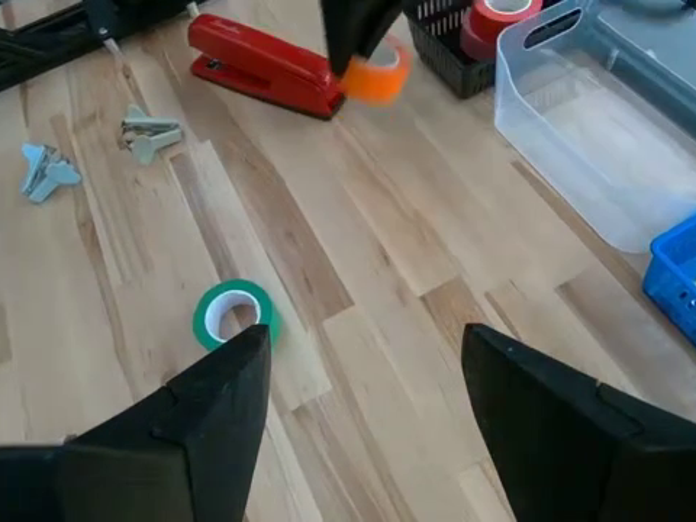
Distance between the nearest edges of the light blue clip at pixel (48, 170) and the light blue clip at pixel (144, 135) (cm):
5.7
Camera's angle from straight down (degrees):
28
